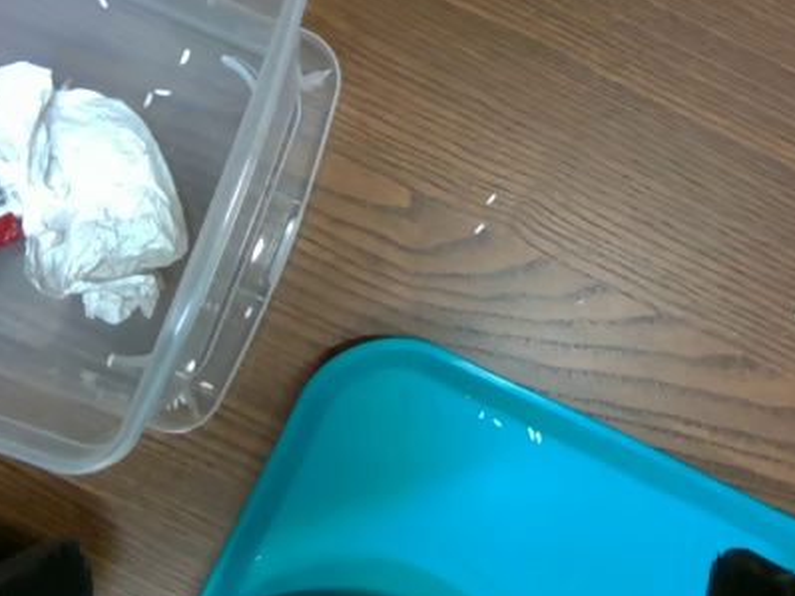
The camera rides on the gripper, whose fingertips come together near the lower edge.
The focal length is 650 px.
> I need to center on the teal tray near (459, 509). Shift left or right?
Right, judging by the image.
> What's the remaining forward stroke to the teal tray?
17.0 centimeters in the pointing direction.
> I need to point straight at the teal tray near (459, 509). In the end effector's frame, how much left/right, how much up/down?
It's 2.8 centimeters right and 13.2 centimeters down.
